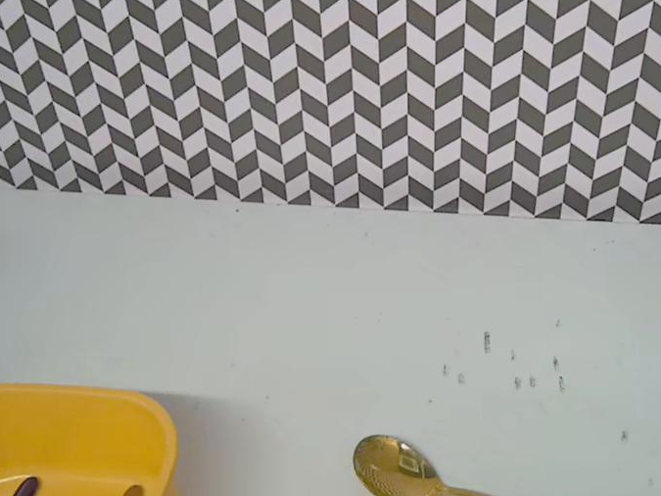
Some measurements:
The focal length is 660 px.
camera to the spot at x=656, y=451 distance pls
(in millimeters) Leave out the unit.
421
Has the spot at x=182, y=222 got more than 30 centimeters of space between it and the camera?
Yes.
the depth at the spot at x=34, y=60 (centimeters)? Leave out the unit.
63.2
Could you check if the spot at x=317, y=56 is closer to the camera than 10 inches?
No.
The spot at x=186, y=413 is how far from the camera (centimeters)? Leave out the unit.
45.9
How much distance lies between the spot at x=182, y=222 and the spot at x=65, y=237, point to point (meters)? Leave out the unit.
0.106
